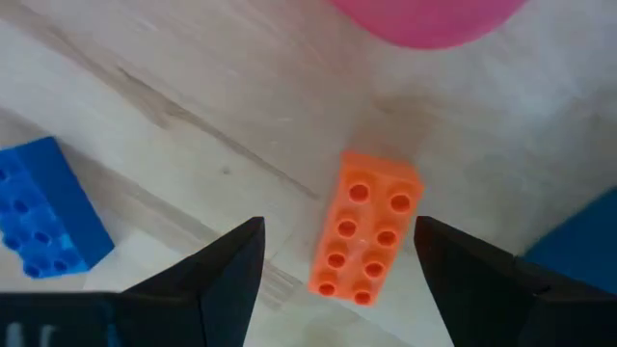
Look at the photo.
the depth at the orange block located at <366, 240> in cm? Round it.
About 13 centimeters.
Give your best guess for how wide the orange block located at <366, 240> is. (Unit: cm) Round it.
About 3 centimeters.
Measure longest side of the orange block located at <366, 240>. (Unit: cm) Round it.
About 6 centimeters.
